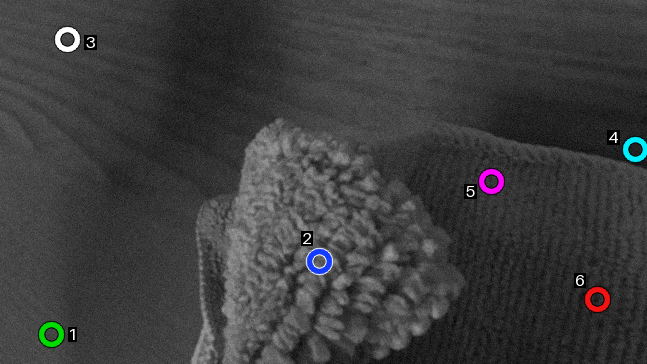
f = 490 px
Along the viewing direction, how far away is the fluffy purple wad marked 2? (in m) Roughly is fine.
0.08
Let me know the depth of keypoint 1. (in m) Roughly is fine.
0.22
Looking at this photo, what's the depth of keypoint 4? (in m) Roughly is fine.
0.15
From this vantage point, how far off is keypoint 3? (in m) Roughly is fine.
0.28
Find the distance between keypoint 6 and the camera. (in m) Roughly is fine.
0.13
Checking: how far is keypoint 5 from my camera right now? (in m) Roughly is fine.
0.15
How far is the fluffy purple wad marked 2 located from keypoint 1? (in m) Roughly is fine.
0.20
